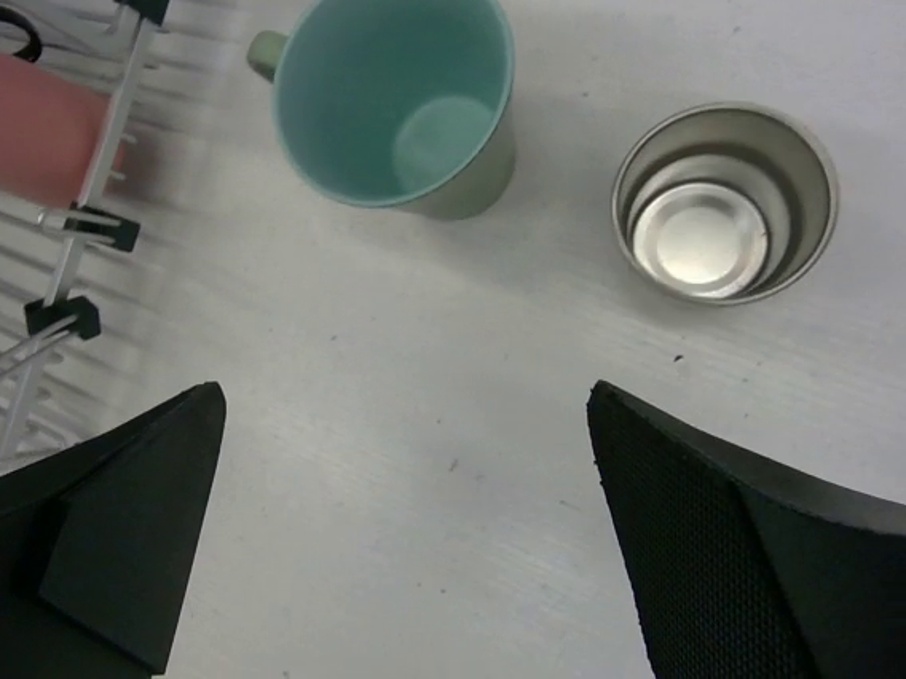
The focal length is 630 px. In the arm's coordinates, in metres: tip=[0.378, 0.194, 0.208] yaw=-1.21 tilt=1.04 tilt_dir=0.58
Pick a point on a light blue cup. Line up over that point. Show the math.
Light blue cup: pixel (389, 74)
Where the gripper would land: (533, 384)
Offset right in the picture ~ -0.060 m
Offset up in the picture ~ 0.156 m
Picture right, in the arm's axes = (cos(yaw), sin(yaw)) = (cos(-1.21), sin(-1.21)) = (0.353, -0.936)
Picture up, in the arm's axes = (-sin(yaw), cos(yaw)) = (0.936, 0.353)
Move = offset right * picture right + offset up * picture up = -0.060 * (0.353, -0.936) + 0.156 * (0.936, 0.353) = (0.125, 0.111) m
Goal = tip + move = (0.378, 0.194) + (0.125, 0.111) = (0.503, 0.305) m
Distance to move = sqrt(0.125**2 + 0.111**2) = 0.167 m
Lined up already (within 0.02 m)? 0.167 >= 0.02, so no
